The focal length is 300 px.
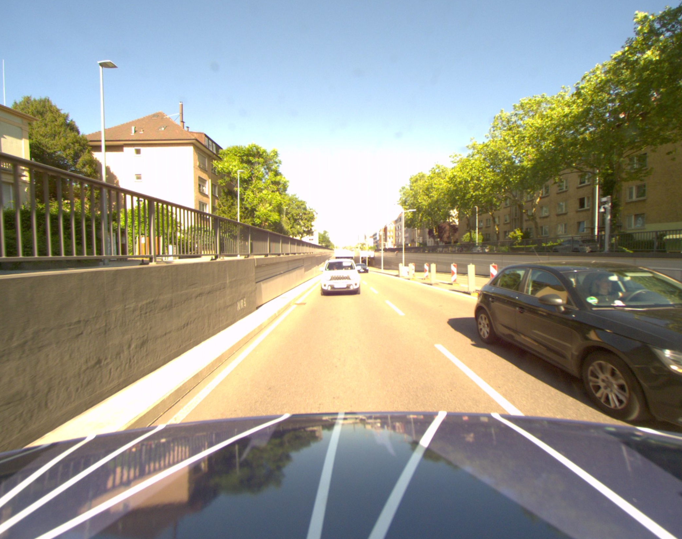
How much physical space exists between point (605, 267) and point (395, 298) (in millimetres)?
12425

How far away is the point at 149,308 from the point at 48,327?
1.35 m

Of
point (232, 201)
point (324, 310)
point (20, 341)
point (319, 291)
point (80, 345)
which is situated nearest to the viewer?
point (20, 341)

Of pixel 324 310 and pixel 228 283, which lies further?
pixel 324 310

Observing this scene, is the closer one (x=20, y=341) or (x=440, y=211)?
(x=20, y=341)

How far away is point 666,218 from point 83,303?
38295mm

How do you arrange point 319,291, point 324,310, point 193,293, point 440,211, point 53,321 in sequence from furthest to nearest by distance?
point 440,211 > point 319,291 > point 324,310 > point 193,293 > point 53,321

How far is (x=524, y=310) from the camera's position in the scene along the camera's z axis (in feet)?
13.4

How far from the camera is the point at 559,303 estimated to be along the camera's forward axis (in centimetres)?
483

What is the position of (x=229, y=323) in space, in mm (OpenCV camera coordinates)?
(-2430, 1160, 6555)

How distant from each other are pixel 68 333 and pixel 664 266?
19.8 metres

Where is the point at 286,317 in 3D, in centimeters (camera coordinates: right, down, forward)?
(-168, 145, 920)

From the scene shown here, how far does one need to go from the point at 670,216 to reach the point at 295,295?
32.8 metres

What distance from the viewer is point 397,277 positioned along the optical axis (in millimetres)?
26646

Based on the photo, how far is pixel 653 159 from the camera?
86.7 ft

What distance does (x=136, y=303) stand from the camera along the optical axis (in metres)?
3.66

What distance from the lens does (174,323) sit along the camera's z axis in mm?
4490

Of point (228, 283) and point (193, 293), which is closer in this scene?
point (193, 293)

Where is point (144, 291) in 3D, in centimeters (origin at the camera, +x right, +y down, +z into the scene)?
(-249, 27, 379)

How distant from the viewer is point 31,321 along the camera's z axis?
2.42 metres

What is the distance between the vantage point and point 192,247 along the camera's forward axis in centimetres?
572

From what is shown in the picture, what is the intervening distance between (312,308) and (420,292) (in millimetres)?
6394

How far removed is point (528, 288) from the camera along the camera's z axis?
14.5ft
